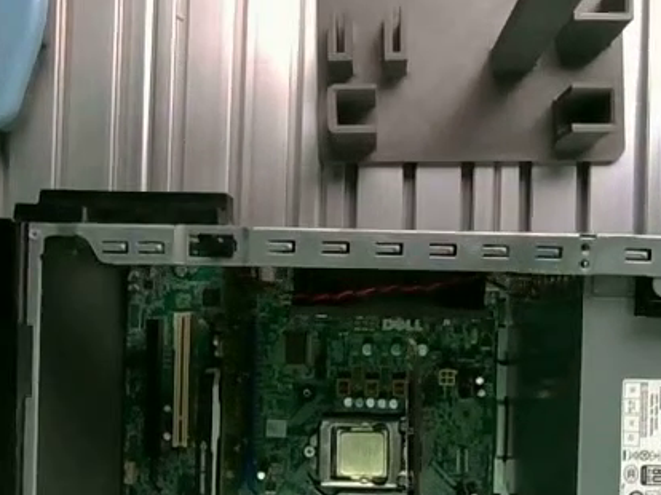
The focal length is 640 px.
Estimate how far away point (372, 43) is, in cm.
42.5
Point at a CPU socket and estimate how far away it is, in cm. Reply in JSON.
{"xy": [358, 449], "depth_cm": 41.2}
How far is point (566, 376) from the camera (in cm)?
29.7
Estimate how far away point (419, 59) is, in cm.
42.6
